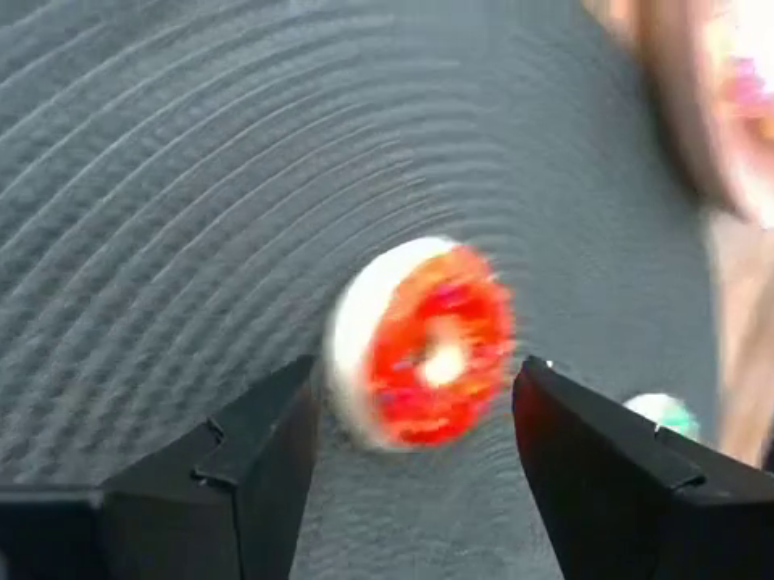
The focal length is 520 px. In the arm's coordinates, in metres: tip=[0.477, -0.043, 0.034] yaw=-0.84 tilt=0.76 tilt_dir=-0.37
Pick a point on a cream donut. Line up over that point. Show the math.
Cream donut: pixel (418, 324)
Where the gripper would land: (410, 383)
Error right in the image ≈ 0.001 m
Error up in the image ≈ 0.012 m
Image right, in the arm's axes = (cos(yaw), sin(yaw)) = (cos(-0.84), sin(-0.84)) = (0.667, -0.745)
Image up, in the arm's axes = (-sin(yaw), cos(yaw)) = (0.745, 0.667)
Move = error right × image right + error up × image up = 0.001 × (0.667, -0.745) + 0.012 × (0.745, 0.667) = (0.010, 0.007) m
Goal = tip + move = (0.477, -0.043) + (0.010, 0.007) = (0.487, -0.036) m
Distance to move = √(0.010² + 0.007²) = 0.012 m
Lined up before the move (within 0.02 m)? 0.012 < 0.02, so yes
